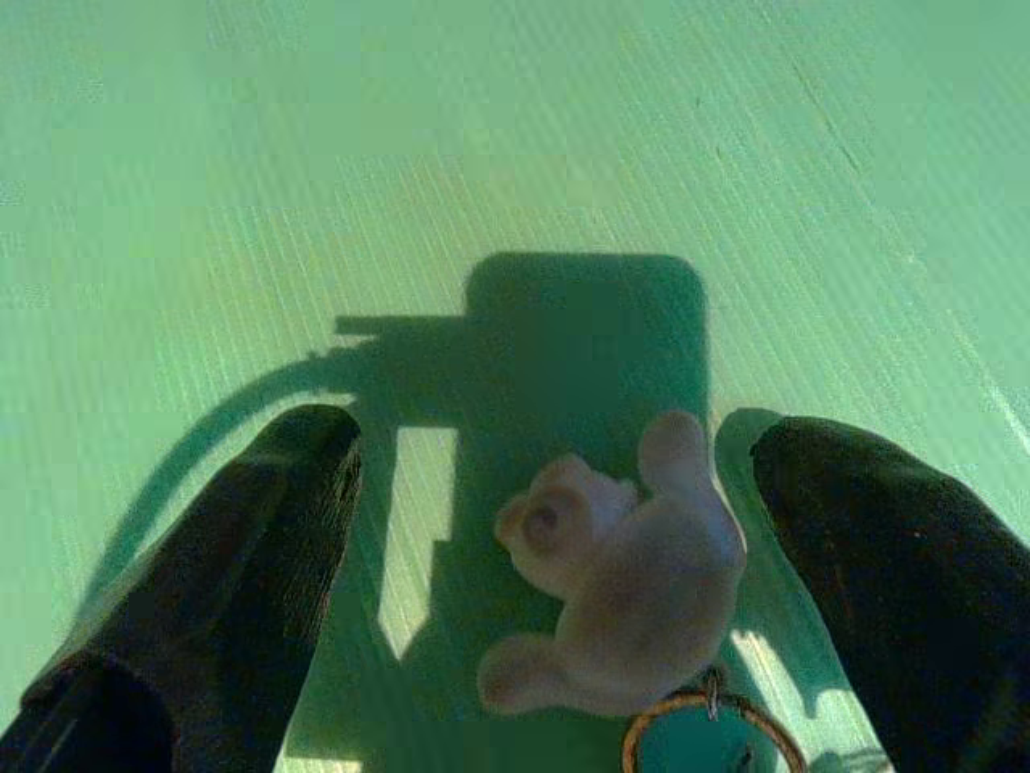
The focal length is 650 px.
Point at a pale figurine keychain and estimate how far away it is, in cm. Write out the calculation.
Position in the image: (646, 570)
Edges: (483, 657), (736, 590)
Size in pixels = sqrt((736 - 483)^2 + (657 - 590)^2) = 262 px
Real size: about 4.2 cm
Depth = focal length * real size / size in pixels = 650 * 4.2 / 262 = 10.4 cm
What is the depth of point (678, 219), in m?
0.13
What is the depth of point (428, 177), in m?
0.13
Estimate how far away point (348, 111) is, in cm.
13.7
